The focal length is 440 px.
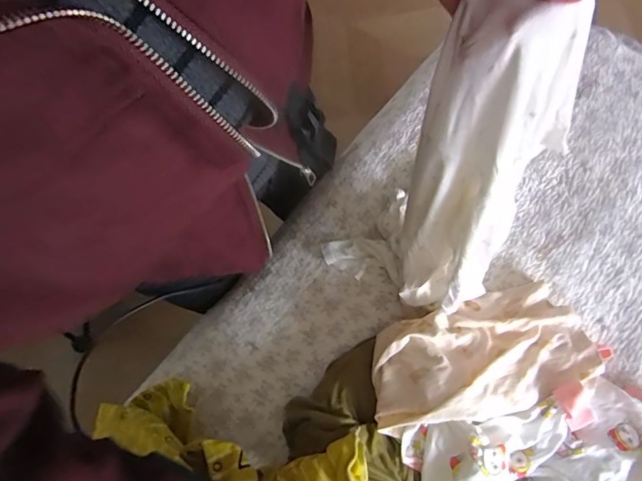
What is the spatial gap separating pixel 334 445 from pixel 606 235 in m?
0.462

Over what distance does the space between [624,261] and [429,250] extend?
30.6cm

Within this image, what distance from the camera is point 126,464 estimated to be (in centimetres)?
31.6

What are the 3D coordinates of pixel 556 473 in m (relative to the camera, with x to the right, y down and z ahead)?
(0.269, 0.266, 0.448)

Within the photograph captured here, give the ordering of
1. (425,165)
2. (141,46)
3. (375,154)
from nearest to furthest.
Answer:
1. (141,46)
2. (425,165)
3. (375,154)

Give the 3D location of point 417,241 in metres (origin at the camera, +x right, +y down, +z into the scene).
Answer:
(0.104, 0.001, 0.454)

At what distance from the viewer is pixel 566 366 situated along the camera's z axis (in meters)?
0.484

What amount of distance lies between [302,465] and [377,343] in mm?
159

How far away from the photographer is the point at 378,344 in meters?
0.520

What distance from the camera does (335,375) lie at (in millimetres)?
522

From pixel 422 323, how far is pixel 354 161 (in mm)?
305

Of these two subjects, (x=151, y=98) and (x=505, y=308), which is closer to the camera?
(x=151, y=98)

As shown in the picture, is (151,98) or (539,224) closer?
(151,98)

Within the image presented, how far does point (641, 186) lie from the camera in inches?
23.16

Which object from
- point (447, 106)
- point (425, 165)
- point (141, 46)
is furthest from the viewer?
point (425, 165)

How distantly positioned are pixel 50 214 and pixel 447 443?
1.350ft

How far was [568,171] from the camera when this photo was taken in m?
0.623

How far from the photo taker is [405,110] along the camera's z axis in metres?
0.717

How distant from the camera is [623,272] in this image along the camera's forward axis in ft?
1.777

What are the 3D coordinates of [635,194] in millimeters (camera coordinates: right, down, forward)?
(457, -68, 582)

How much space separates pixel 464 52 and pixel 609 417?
476mm

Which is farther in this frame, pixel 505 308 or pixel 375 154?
pixel 375 154

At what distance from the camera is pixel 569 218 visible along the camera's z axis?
0.593 metres
